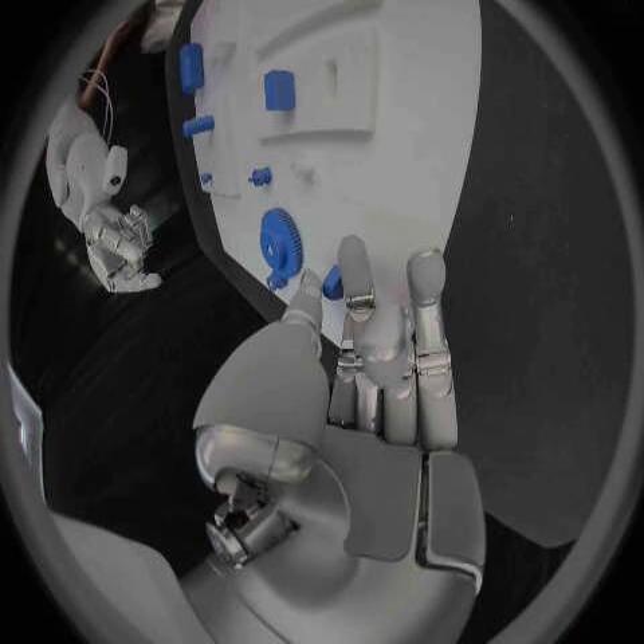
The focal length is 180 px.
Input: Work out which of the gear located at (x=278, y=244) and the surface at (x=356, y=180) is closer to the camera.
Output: the surface at (x=356, y=180)
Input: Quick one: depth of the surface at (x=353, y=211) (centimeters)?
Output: about 12.9 centimeters
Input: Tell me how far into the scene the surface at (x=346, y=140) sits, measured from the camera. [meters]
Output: about 0.101 meters
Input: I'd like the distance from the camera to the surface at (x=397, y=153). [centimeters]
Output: about 8.7 centimeters
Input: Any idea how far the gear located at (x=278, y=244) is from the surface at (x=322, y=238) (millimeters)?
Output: about 47 millimeters
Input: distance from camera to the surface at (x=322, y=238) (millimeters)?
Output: about 160 millimeters
